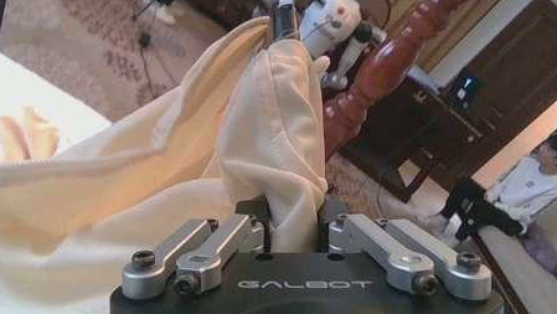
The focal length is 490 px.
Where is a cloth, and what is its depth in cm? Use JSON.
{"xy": [522, 194], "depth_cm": 346.3}
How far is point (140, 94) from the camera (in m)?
2.335
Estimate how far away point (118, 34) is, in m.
2.658
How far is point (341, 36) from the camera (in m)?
2.753
